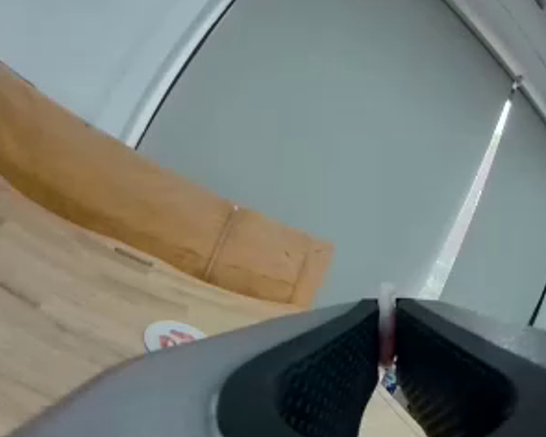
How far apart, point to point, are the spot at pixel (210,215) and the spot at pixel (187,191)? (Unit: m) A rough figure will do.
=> about 0.11 m
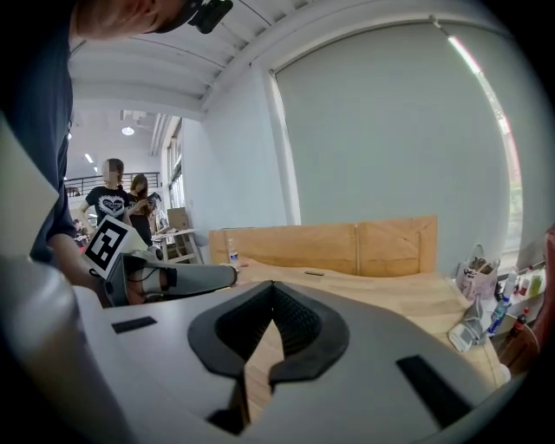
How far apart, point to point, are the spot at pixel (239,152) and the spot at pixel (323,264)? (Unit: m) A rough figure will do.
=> about 1.22 m
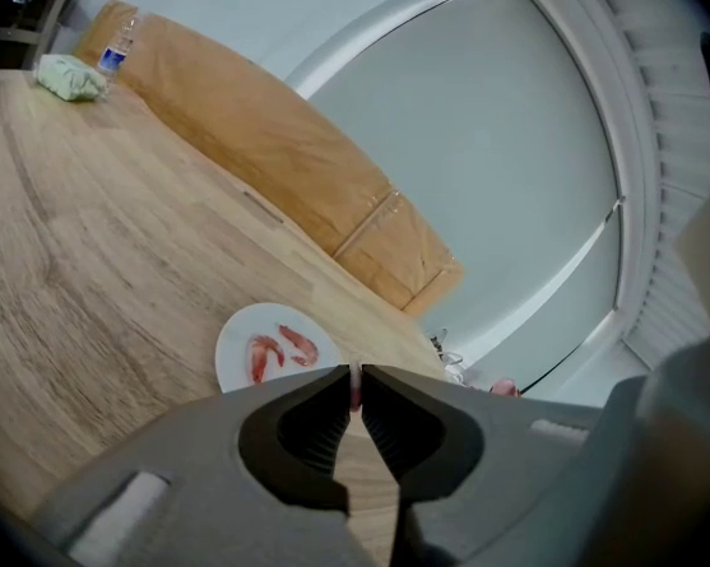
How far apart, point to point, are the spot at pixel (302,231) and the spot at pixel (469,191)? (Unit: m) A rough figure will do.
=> about 0.74 m
